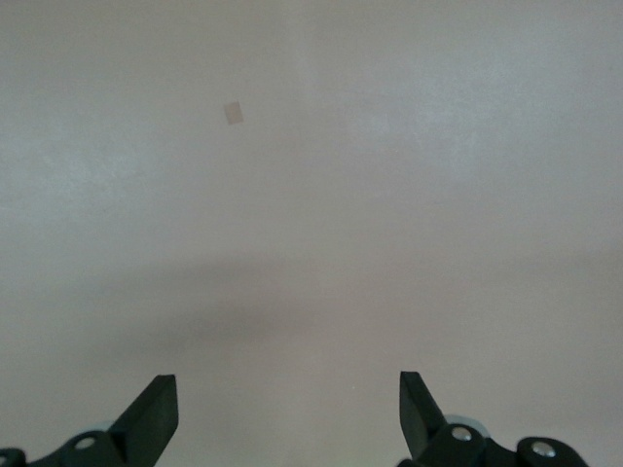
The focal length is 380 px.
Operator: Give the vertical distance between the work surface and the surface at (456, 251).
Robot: Approximately 0 mm
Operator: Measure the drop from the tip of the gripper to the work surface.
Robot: Approximately 424 mm
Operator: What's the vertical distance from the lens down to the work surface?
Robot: Approximately 576 mm
